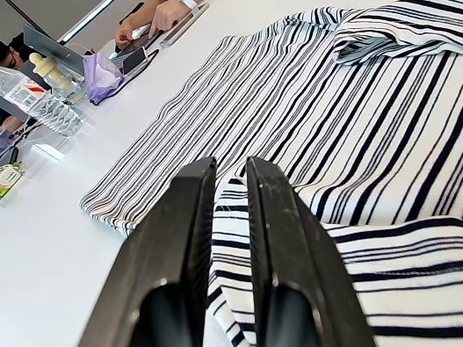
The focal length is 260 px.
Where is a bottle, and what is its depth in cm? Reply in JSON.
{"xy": [11, 84], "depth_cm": 53.3}
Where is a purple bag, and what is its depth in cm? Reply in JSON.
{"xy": [103, 76], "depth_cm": 65.1}
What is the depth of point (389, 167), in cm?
14.6
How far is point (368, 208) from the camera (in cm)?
13.3
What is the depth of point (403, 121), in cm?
16.1
